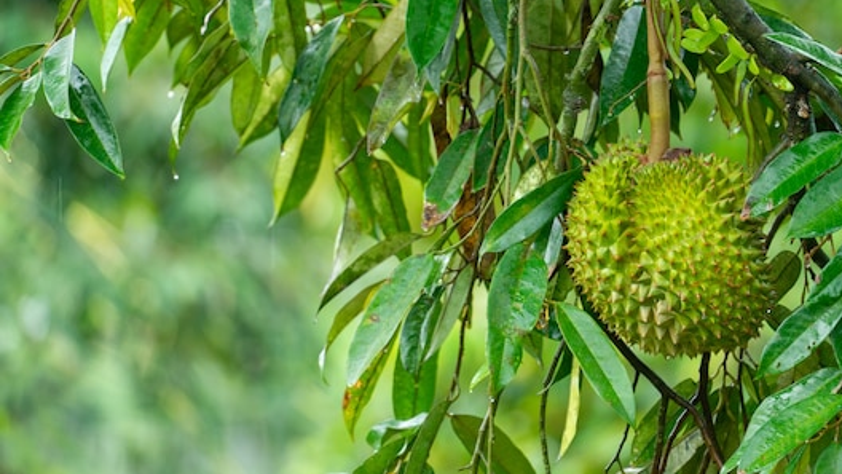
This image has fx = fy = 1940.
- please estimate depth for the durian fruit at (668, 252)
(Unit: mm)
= 1617
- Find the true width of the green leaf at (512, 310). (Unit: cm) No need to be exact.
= 4
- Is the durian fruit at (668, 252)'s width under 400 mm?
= Yes
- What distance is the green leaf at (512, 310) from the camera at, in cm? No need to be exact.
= 154
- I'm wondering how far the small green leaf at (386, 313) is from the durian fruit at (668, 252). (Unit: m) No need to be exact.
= 0.24
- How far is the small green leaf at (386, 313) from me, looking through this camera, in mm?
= 1615
